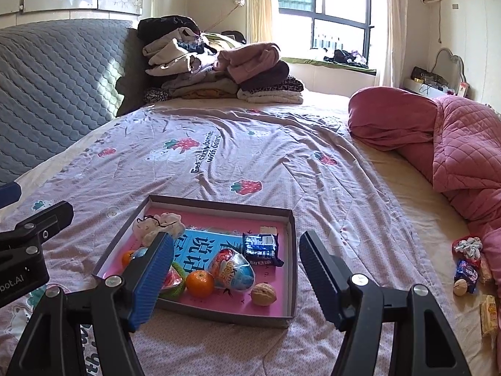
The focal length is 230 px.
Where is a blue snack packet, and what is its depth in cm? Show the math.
Location: (259, 248)
Opposite edges: (242, 249), (278, 250)
Size in pixels = sqrt((278 - 242)**2 + (250 - 249)**2) = 36 px
Actual size ~ 5.6 cm
Depth = focal length * actual size / size in pixels = 230 * 5.6 / 36 = 35.8 cm
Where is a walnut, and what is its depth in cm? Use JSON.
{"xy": [263, 295], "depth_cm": 26.6}
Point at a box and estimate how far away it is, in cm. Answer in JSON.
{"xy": [226, 218], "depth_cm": 44.0}
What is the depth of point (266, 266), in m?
0.339
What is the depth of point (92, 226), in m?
0.392
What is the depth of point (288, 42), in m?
2.874
